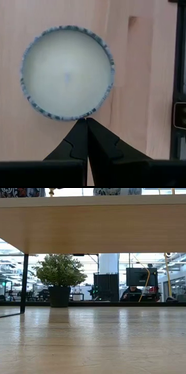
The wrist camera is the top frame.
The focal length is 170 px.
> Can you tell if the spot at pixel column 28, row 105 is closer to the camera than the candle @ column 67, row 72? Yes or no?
no
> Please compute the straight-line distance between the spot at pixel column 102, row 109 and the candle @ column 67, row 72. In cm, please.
19.7
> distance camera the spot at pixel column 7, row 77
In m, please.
0.130
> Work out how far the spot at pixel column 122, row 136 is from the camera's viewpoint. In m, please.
0.303
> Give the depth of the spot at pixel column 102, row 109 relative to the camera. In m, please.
0.297
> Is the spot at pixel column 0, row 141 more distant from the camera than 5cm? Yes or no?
yes
